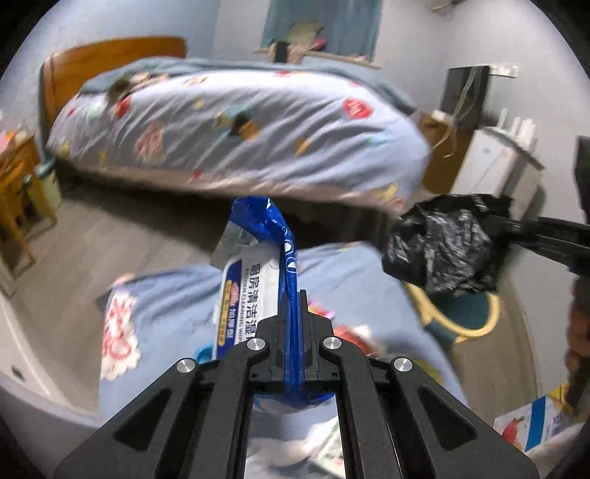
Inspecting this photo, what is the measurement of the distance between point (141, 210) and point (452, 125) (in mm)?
1769

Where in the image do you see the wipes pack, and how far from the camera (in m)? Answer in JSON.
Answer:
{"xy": [254, 280], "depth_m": 0.144}

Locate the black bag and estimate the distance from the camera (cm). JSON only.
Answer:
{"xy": [443, 243], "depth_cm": 19.1}

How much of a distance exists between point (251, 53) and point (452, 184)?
294.4 centimetres

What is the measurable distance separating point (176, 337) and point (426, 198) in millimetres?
1489

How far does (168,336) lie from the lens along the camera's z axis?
0.890ft

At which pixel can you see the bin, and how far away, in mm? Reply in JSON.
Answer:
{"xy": [457, 317], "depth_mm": 468}

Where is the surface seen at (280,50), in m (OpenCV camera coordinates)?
(-0.188, -2.463, 2.111)

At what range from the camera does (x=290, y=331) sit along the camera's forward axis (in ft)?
0.305

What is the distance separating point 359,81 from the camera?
1.874 feet

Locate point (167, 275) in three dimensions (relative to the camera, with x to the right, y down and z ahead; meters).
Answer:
(-0.213, 0.053, 0.334)

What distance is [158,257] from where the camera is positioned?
66.5 centimetres

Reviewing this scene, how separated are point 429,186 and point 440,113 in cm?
52.7

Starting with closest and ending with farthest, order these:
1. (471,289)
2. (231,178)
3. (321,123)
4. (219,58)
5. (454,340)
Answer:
1. (471,289)
2. (454,340)
3. (321,123)
4. (231,178)
5. (219,58)

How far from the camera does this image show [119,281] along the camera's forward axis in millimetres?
312

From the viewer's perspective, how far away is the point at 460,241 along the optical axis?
0.178m

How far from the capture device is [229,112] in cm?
53.4

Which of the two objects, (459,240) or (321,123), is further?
(321,123)

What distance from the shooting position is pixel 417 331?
1.060ft

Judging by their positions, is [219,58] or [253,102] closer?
[253,102]

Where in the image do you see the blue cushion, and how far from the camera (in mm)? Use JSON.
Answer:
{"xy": [177, 313], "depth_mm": 300}
